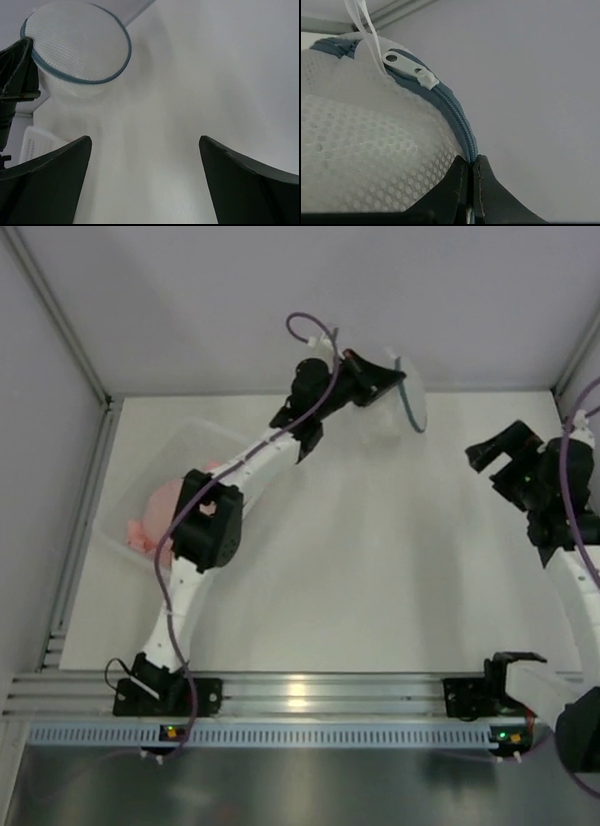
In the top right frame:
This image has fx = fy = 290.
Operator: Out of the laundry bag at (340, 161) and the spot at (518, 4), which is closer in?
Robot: the laundry bag at (340, 161)
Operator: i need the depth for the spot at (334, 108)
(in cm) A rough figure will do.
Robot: 14 cm
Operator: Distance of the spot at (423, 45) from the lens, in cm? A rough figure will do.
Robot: 64 cm
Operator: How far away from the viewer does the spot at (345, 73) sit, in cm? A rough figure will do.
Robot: 16 cm
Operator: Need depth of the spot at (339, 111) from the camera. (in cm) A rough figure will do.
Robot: 14 cm
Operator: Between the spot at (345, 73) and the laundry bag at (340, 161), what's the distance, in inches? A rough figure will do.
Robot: 2 in
